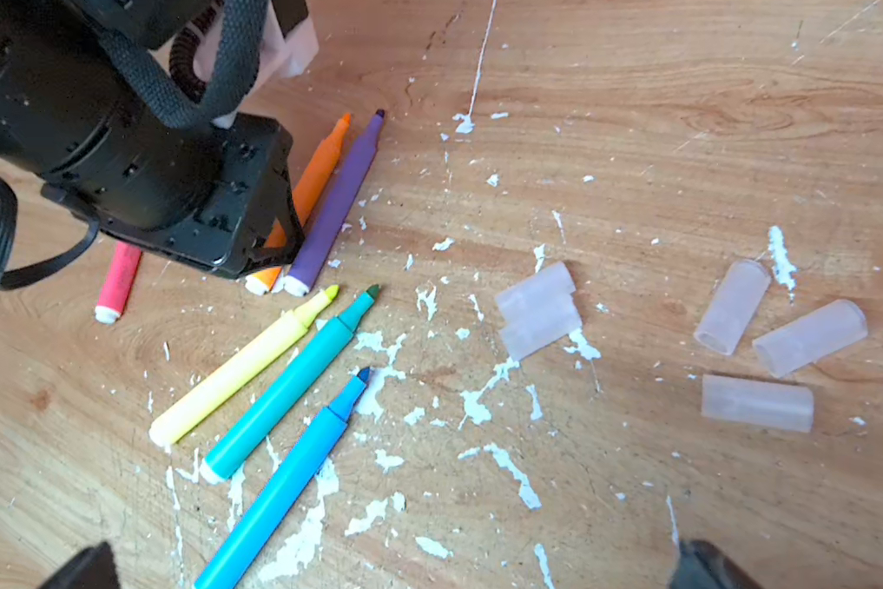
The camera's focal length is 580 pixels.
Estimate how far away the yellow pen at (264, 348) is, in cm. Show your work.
Physical size ≈ 12.3 cm
Edge pixels: (154, 440), (338, 287)
Apparent size = √((338 − 154)² + (440 − 287)²) = 239 px
Depth = focal length × physical size / apparent size = 580 × 12.3 / 239 = 29.8 cm
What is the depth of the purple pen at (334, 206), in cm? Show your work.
Physical size ≈ 12.4 cm
Edge pixels: (291, 293), (383, 110)
Apparent size = √((383 − 291)² + (293 − 110)²) = 205 px
Depth = focal length × physical size / apparent size = 580 × 12.4 / 205 = 35.1 cm
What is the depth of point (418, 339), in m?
0.296
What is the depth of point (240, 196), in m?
0.257
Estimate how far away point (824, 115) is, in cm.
27.5
